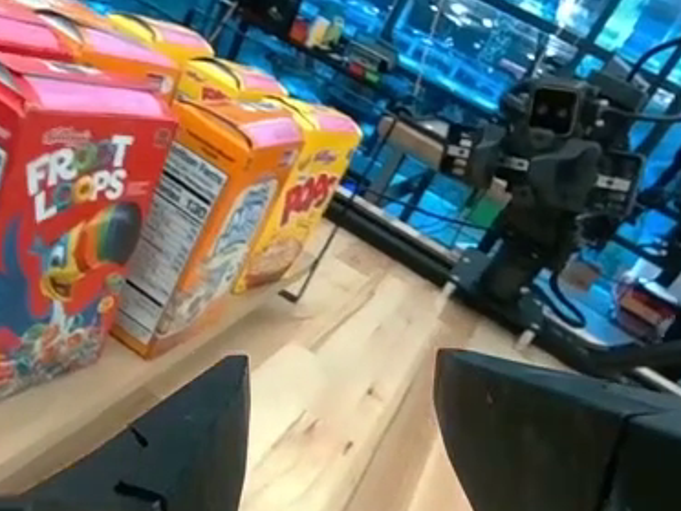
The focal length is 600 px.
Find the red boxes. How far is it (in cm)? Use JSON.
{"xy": [22, 233], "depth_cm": 18.7}
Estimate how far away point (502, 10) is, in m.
2.693
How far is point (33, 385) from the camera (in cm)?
23.3
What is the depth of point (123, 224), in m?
0.225
